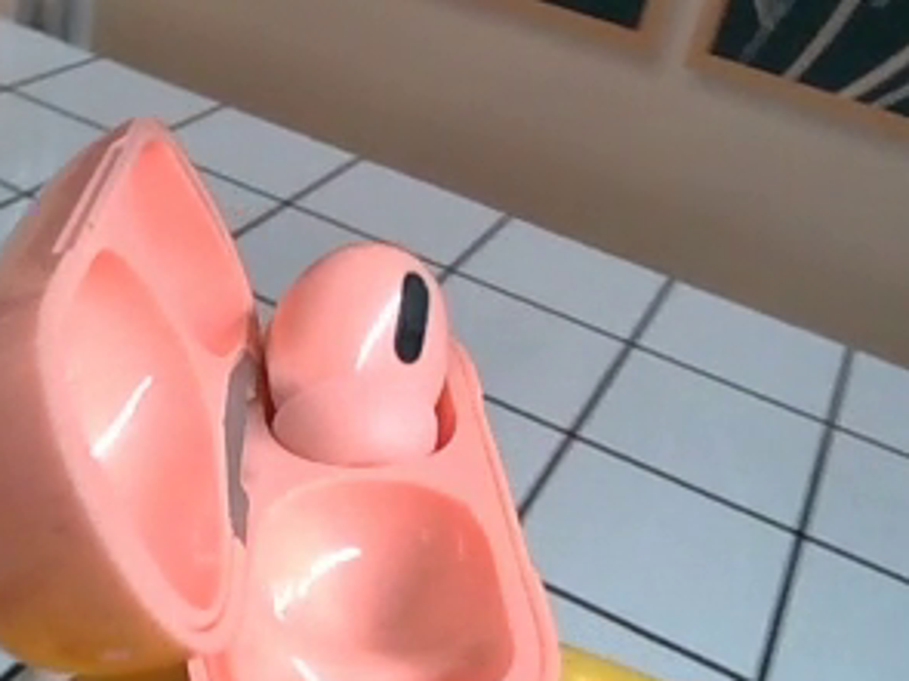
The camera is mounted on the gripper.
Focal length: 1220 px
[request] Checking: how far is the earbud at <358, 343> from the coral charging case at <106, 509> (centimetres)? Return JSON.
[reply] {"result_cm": 3.2}
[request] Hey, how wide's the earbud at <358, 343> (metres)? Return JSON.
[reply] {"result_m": 0.015}
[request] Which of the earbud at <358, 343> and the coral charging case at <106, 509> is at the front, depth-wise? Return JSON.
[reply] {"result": "coral charging case"}
